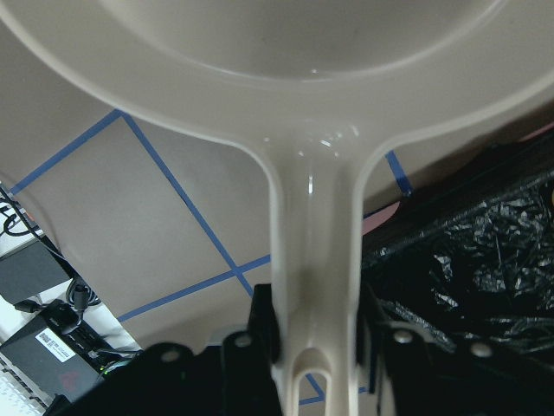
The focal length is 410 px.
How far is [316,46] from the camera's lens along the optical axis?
0.567 feet

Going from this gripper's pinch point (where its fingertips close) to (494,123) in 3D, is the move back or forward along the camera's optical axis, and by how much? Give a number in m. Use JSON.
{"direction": "forward", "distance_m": 0.217}

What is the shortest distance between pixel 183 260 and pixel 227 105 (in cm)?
41.3

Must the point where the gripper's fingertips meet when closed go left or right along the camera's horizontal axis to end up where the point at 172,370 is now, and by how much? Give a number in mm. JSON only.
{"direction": "left", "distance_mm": 39}

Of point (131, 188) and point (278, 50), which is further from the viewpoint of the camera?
point (131, 188)

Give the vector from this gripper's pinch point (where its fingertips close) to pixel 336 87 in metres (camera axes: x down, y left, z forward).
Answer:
(-0.090, -0.011, 0.013)

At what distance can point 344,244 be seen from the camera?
139 mm

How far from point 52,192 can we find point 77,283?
0.170 meters

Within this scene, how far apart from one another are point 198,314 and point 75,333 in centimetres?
29.7

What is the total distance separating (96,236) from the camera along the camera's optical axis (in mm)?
558

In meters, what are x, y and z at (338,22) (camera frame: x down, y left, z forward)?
(-0.078, -0.023, 0.169)

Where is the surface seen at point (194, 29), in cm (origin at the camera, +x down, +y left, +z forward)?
(-7.4, 3.7, 16.8)

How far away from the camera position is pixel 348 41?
17.2 centimetres

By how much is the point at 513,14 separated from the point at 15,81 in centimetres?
52.5

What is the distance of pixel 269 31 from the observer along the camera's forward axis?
0.170 meters

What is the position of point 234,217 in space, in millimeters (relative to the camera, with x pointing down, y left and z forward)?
(13, 60, 491)

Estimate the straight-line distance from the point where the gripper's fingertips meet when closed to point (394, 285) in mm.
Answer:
338

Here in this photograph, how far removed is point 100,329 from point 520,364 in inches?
30.00

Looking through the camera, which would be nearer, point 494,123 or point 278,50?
point 278,50

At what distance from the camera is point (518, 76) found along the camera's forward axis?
135mm

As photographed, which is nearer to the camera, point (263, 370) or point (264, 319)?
point (263, 370)

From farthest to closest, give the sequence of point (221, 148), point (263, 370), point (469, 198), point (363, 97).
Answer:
1. point (221, 148)
2. point (469, 198)
3. point (363, 97)
4. point (263, 370)

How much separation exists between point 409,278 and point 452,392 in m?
0.397

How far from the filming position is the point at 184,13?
0.543ft

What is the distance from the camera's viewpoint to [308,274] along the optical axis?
144 mm

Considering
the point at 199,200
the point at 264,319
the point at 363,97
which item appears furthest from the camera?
the point at 199,200

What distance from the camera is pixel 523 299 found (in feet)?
1.444
